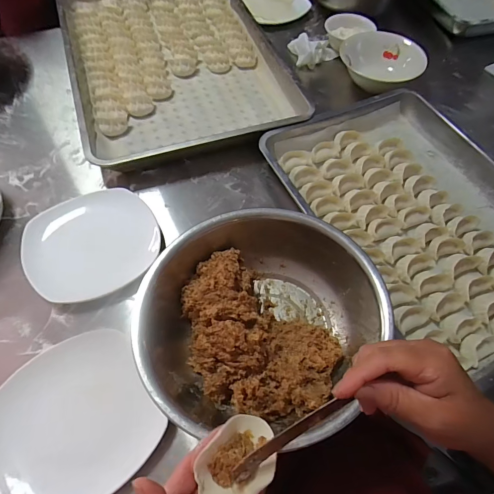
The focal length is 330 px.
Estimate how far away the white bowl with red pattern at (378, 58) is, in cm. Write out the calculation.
Endpoints: (340, 58), (427, 58)
Actual span: about 18.4 cm
Span in pixels = 427 - 340 = 87 px
Distance = focal length * actual span / span in pixels = 330 * 18.4 / 87 = 69.8 cm
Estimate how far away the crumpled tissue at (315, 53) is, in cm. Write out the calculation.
Endpoints: (296, 67), (333, 49)
Actual span: about 9.2 cm
Span in pixels = sqrt((333 - 296)^2 + (67 - 49)^2) = 41 px
Distance = focal length * actual span / span in pixels = 330 * 9.2 / 41 = 74.0 cm
